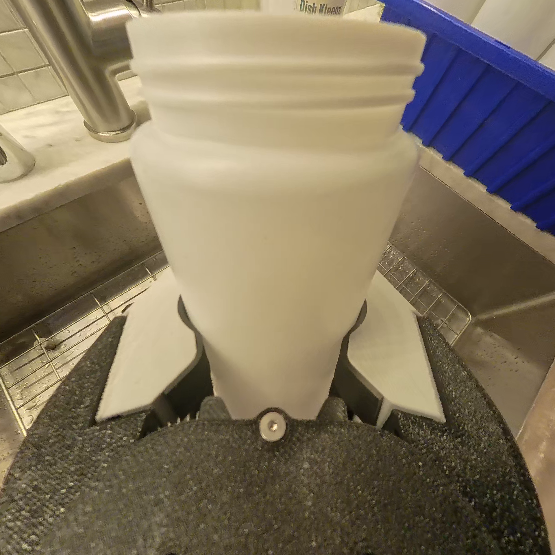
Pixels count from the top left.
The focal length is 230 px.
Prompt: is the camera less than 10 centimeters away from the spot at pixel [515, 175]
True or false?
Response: False.

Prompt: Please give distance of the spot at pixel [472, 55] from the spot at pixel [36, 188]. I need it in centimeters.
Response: 42.8 centimeters.

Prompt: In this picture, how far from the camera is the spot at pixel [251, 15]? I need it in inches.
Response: 1.2 inches.

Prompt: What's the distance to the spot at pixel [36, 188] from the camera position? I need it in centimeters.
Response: 21.2 centimeters.

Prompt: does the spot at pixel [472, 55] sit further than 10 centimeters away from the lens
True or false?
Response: True.

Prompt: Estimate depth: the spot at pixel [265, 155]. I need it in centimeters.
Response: 3.8 centimeters.

